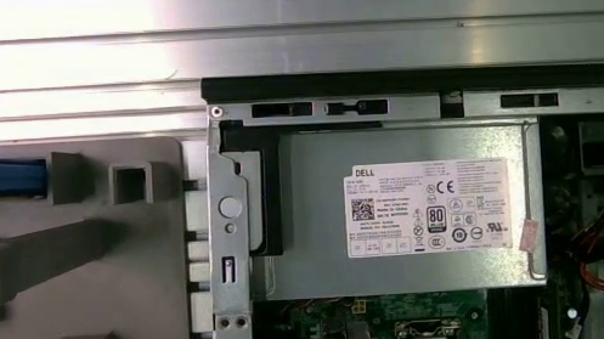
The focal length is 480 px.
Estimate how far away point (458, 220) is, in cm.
22.3
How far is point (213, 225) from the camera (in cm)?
20.6
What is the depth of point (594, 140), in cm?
22.8
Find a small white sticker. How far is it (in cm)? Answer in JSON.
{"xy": [445, 205], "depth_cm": 22.3}
